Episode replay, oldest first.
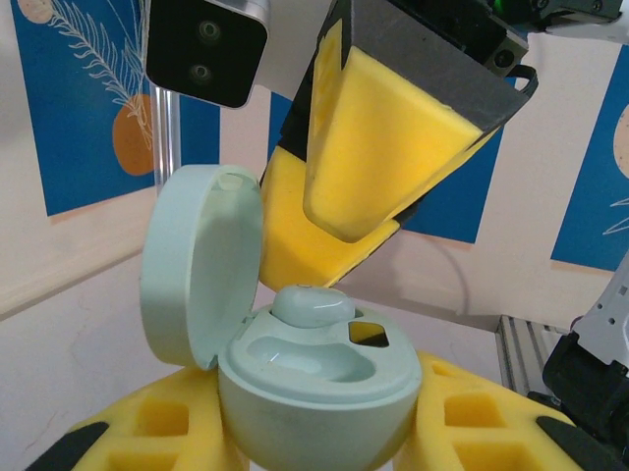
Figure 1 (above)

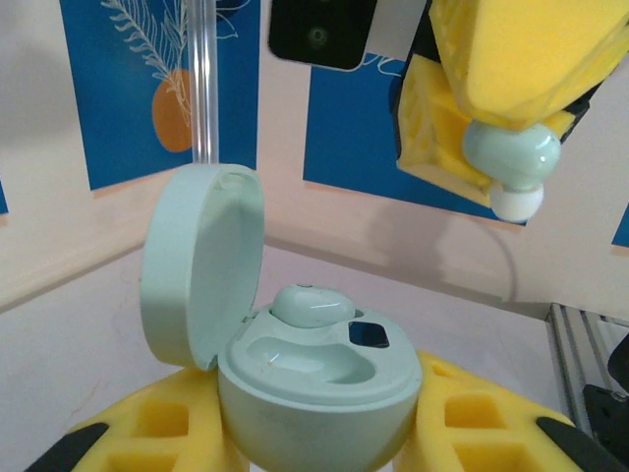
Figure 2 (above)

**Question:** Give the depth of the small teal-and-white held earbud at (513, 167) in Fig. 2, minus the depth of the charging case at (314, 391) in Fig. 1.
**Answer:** 27 mm

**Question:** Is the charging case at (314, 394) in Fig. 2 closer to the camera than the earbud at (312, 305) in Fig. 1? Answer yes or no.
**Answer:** Yes

